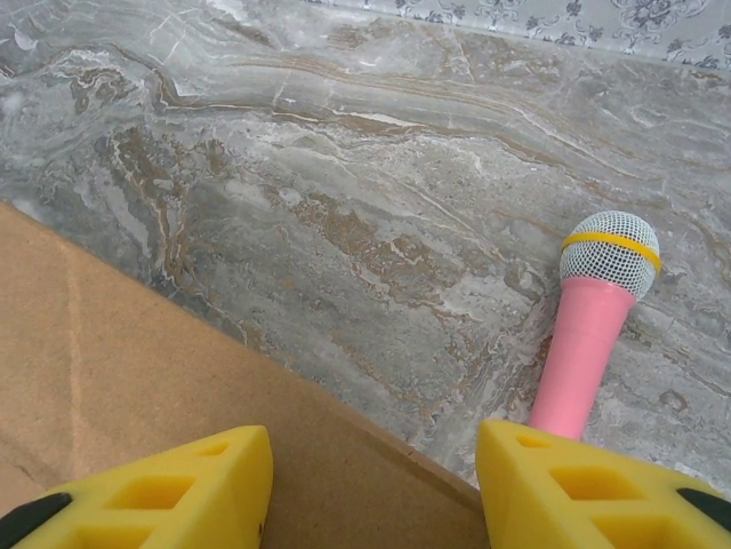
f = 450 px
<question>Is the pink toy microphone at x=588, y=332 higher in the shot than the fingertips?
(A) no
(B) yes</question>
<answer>(B)</answer>
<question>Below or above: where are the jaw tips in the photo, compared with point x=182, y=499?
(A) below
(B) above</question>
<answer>(B)</answer>
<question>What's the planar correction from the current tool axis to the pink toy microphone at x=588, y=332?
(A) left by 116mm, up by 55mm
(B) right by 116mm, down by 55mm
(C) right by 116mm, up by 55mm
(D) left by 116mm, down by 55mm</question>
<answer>(B)</answer>
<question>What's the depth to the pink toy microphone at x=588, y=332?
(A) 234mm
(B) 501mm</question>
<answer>(A)</answer>
